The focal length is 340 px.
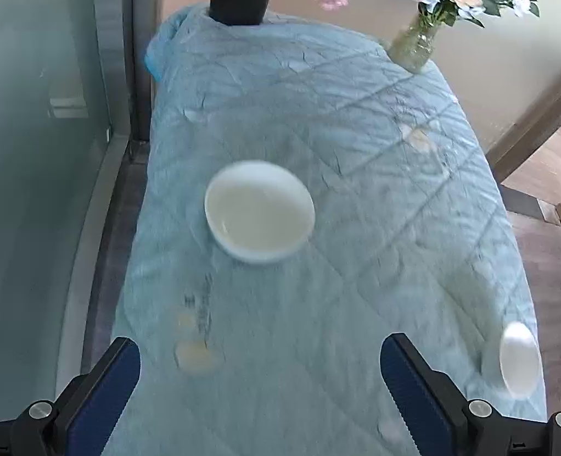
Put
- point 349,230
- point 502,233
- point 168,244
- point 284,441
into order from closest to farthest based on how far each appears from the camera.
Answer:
point 284,441, point 168,244, point 349,230, point 502,233

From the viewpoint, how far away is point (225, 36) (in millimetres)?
523

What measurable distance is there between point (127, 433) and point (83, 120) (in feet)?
2.639

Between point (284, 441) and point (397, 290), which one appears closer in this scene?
point (284, 441)

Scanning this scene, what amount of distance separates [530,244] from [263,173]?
175.4cm

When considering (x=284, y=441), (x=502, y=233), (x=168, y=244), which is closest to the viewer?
(x=284, y=441)

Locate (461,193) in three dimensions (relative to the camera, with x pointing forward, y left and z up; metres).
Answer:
(0.479, -0.288, 0.057)

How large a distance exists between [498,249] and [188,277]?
45.2 cm

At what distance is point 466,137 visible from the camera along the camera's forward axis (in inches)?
22.17

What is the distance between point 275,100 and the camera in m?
0.461

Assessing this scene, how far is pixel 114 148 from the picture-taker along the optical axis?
0.973m

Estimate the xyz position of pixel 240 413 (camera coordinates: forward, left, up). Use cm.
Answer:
(26.0, 3.4, -16.1)

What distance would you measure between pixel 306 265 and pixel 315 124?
215 millimetres

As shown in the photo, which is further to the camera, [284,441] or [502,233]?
[502,233]

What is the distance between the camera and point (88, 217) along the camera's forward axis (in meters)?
0.861

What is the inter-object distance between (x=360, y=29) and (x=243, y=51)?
0.415 metres

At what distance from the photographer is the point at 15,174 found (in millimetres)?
524

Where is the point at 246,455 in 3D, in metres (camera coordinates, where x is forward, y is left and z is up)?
(0.243, 0.027, -0.197)

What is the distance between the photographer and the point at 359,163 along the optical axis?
0.443 metres

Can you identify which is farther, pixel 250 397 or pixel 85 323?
pixel 85 323

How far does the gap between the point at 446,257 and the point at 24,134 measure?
78.7 cm

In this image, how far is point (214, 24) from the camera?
0.551 metres

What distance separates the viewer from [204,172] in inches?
14.70
